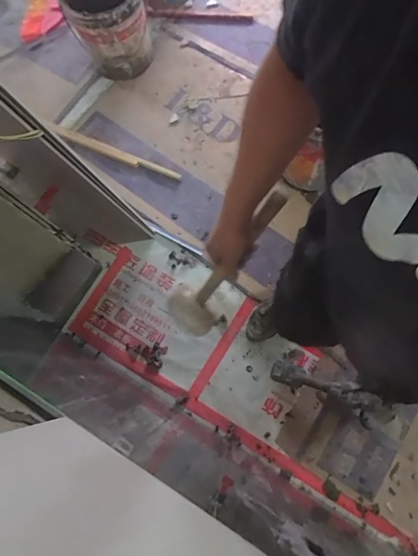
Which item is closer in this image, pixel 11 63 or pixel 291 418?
pixel 291 418

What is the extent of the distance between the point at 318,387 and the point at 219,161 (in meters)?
0.950

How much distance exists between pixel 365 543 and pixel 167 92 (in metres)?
1.837

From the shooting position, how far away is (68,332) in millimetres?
1412

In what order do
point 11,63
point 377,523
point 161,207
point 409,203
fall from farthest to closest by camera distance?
point 11,63
point 161,207
point 377,523
point 409,203

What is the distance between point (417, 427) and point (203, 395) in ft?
2.399

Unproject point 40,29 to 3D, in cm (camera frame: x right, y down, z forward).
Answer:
(-75.9, -112.7, 174.2)

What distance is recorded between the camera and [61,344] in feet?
4.489

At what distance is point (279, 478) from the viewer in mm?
1287

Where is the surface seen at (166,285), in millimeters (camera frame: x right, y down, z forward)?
(-162, 28, 1473)

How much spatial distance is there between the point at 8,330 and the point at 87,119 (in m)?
1.028

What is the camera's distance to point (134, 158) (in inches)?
62.49

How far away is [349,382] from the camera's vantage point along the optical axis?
121.8 cm

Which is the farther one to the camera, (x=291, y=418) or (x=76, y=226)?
(x=76, y=226)

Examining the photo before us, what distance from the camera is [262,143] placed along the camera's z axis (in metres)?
0.534

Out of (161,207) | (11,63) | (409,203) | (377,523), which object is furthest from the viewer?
(11,63)

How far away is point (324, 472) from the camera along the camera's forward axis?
1.265 m

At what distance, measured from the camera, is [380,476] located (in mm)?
1260

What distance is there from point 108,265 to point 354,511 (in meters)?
1.209

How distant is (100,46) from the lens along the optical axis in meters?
1.544

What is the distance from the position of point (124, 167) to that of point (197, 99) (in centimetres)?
45.5

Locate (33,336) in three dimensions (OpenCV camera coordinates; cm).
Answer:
(-53.6, 17.9, 120.1)

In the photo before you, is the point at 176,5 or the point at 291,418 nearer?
the point at 291,418
